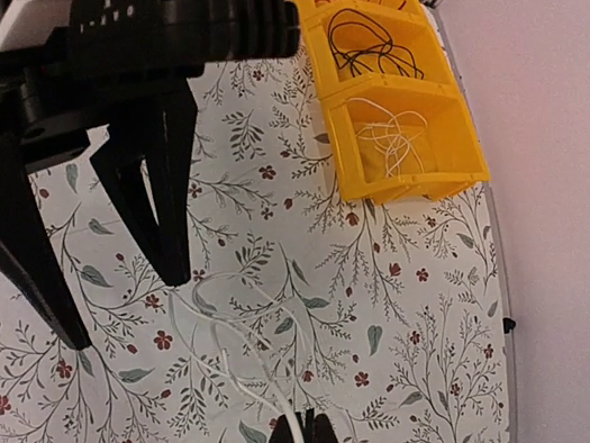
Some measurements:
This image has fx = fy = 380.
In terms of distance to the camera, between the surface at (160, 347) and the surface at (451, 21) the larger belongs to the surface at (451, 21).
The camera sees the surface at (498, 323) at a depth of 45.1 cm.
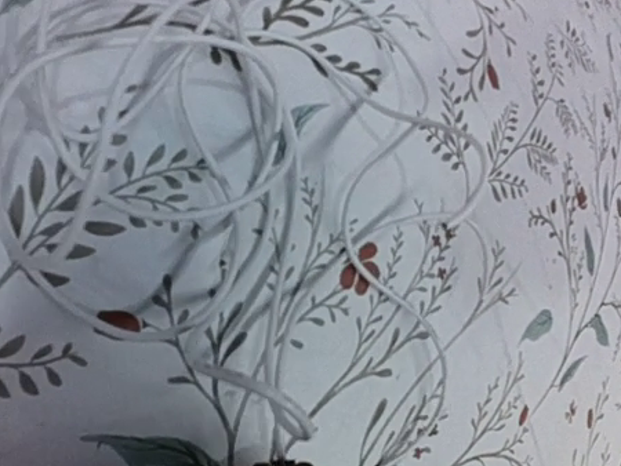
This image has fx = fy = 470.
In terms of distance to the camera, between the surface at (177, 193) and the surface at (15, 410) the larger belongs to the surface at (177, 193).
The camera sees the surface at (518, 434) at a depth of 15.7 cm.
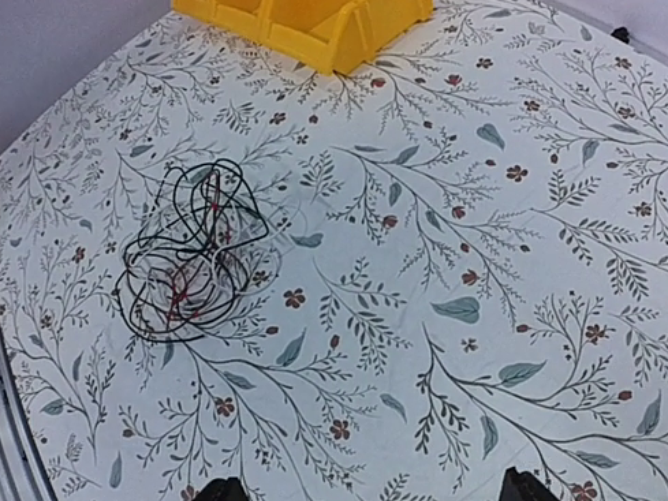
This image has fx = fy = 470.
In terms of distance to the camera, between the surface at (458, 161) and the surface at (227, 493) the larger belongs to the surface at (458, 161).
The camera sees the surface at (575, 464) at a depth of 23.9 cm.
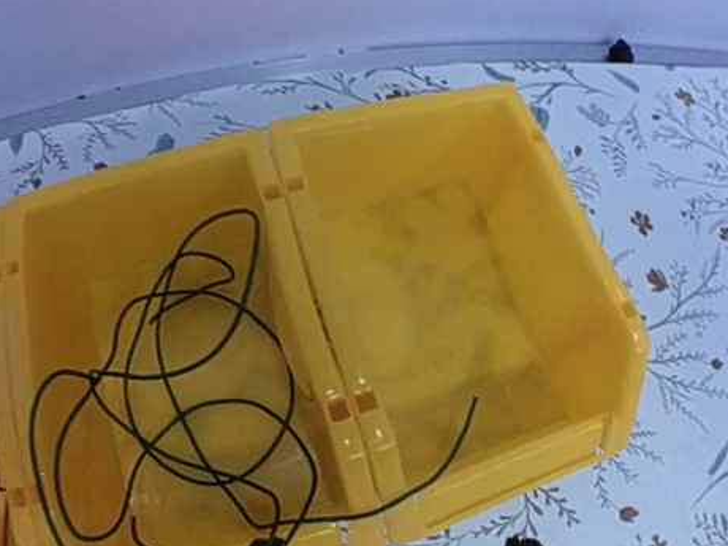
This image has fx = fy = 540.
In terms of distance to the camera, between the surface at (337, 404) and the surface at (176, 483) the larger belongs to the surface at (176, 483).
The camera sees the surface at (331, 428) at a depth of 17.5 cm.
